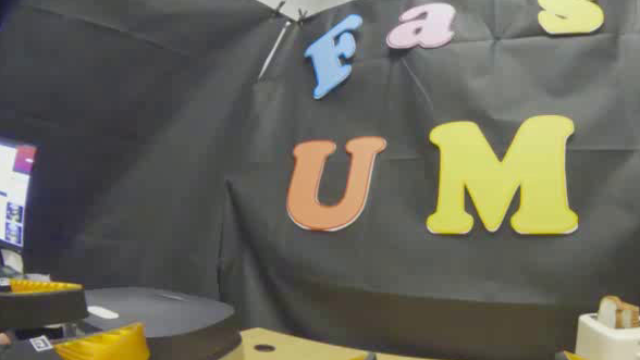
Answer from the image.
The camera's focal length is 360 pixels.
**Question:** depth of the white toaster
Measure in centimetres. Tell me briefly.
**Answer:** 32.5 cm from the camera.

